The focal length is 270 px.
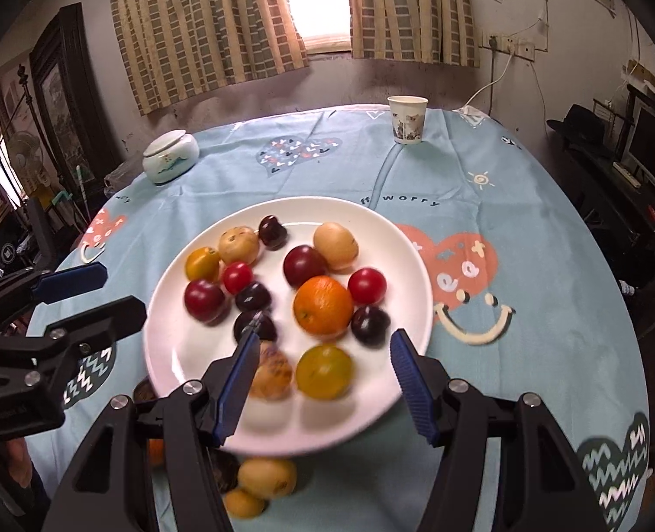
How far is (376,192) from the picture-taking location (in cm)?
33.7

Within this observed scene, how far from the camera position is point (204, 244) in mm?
276

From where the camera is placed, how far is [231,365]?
0.292 ft

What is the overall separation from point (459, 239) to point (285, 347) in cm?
20.8

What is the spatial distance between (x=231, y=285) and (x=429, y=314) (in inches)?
6.71

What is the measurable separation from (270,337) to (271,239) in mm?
113

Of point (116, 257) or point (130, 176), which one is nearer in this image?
point (116, 257)

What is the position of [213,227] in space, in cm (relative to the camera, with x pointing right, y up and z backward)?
(-13.0, 4.4, -28.2)

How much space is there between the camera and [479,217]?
0.900 ft

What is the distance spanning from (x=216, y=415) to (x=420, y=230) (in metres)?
0.266

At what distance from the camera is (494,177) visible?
0.314 m

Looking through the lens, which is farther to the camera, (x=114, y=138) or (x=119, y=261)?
(x=114, y=138)

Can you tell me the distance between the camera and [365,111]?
1.795ft

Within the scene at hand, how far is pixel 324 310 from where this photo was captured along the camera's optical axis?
7.17 inches

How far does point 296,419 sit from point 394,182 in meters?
0.312

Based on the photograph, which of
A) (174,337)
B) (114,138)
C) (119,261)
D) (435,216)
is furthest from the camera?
(114,138)

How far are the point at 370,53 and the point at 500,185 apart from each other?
76.9 centimetres

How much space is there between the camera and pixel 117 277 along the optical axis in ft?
1.001

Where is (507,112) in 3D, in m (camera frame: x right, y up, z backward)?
(0.770, 0.657, -0.800)

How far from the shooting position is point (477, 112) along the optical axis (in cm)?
49.4

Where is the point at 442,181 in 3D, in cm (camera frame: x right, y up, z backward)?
(16.1, 11.9, -33.4)

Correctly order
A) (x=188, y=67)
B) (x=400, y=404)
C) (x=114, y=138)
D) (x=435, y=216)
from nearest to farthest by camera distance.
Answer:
1. (x=400, y=404)
2. (x=435, y=216)
3. (x=188, y=67)
4. (x=114, y=138)

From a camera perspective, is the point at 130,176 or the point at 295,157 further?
the point at 130,176
